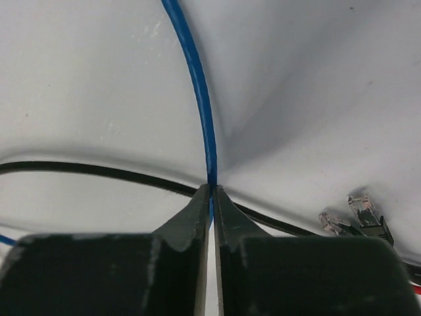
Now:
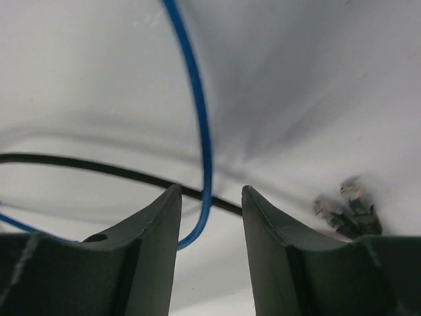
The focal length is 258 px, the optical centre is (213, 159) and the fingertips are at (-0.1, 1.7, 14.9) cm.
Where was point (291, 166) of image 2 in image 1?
[296, 179]
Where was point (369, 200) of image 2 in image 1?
[378, 211]
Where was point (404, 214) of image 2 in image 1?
[414, 225]
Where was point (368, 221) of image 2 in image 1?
[377, 233]
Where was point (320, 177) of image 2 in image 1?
[326, 188]
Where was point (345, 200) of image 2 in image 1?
[353, 211]
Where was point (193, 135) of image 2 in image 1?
[194, 151]
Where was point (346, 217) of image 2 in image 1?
[355, 229]
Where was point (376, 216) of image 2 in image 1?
[386, 228]
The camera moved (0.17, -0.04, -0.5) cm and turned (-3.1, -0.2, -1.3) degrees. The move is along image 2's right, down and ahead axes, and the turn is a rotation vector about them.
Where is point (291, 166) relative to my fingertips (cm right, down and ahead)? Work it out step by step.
Same point in image 1: (296, 179)
Lens distortion: small
With the camera's turn undone = (296, 179) rotated by (3.1, 0.2, 1.3) degrees = (296, 167)
Parallax in x = 296 - 291 = 5 px, too small to triangulate
Depth ~ 16.0 cm
Right of the camera = (x - centre x) * depth / focal length = (291 - 213) * 16.0 / 258 = 4.8 cm
Down from the camera = (y - centre y) * depth / focal length = (166 - 159) * 16.0 / 258 = 0.4 cm
Offset = (right, down, depth) - fingertips = (4.8, 0.4, 16.0) - (-0.1, 1.7, 14.9) = (4.9, -1.3, 1.1) cm
Between the fingers? no
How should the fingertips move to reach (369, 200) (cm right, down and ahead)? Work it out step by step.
Same point in image 1: (378, 211)
Lens distortion: small
With the camera's turn undone = (378, 211) rotated by (3.1, 0.2, 1.3) degrees = (377, 200)
Parallax in x = 377 - 369 = 8 px, too small to triangulate
Depth ~ 17.0 cm
Right of the camera = (x - centre x) * depth / focal length = (369 - 213) * 17.0 / 258 = 10.3 cm
Down from the camera = (y - centre y) * depth / focal length = (200 - 159) * 17.0 / 258 = 2.7 cm
Offset = (right, down, depth) - fingertips = (10.3, 2.7, 17.0) - (-0.1, 1.7, 14.9) = (10.4, 1.0, 2.1) cm
Between the fingers? no
